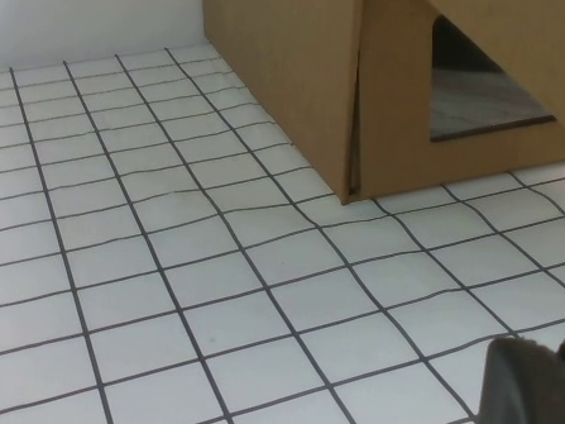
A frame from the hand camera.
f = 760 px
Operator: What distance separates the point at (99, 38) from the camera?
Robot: 0.722 metres
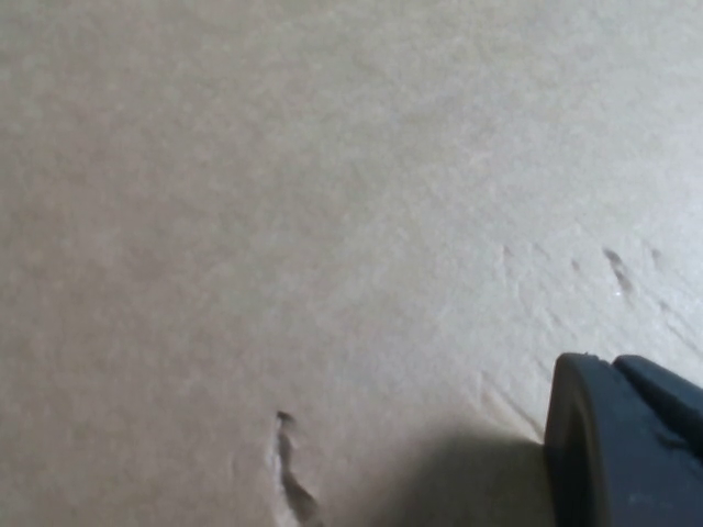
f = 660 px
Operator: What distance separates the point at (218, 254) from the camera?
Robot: 0.146 metres
